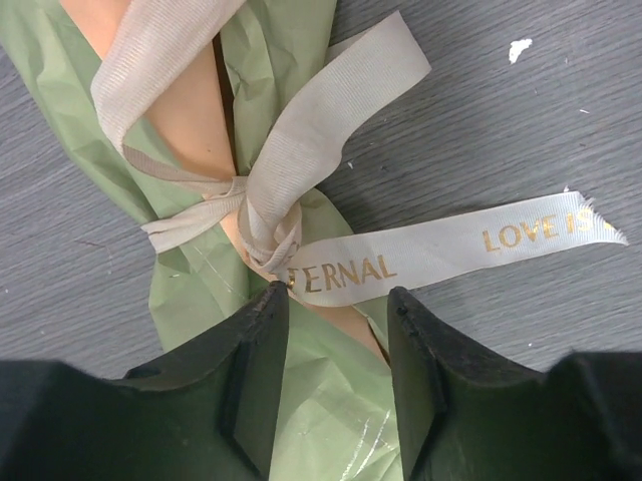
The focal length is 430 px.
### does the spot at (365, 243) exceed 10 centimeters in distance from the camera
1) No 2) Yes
2) Yes

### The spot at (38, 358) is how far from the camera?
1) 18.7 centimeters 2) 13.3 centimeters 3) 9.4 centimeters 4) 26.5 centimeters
4) 26.5 centimeters

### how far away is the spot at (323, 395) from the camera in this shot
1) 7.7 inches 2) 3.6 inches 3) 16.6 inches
1) 7.7 inches

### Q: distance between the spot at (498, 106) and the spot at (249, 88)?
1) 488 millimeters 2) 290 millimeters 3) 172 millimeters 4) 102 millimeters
4) 102 millimeters

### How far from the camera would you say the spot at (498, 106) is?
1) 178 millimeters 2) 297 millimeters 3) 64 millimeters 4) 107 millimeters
1) 178 millimeters

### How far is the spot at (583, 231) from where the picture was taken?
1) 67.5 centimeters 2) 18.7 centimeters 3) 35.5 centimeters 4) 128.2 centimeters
2) 18.7 centimeters

